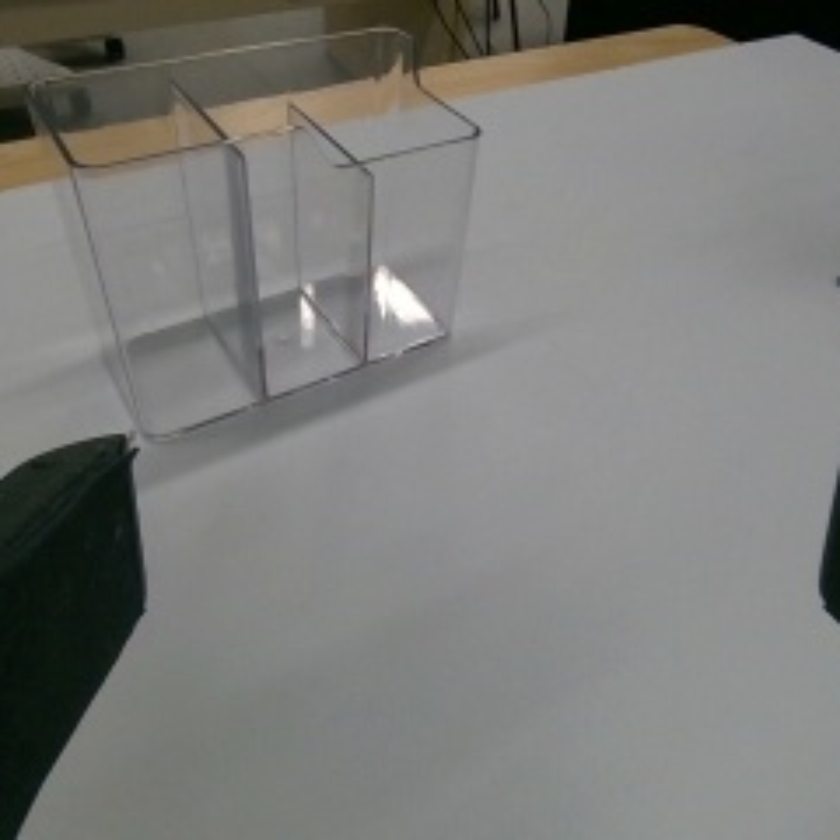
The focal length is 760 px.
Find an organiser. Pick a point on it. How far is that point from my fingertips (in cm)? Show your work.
Where the fingertips would meet: pixel (468, 470), depth ≈ 11.4 cm
Organiser: pixel (271, 159), depth ≈ 21.1 cm
Ahead = object depth - fingertip depth = 21.1 - 11.4 = 9.7 cm
Right of the fingertips ≈ -4.6 cm
Down from the fingertips ≈ -8.0 cm
Total distance = √(ahead² + right² + down²) = √(9.7² + (-4.6)² + (-8.0)²) = 13.4 cm
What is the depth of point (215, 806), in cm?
17.9
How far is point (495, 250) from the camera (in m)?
0.354
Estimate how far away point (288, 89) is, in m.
0.263
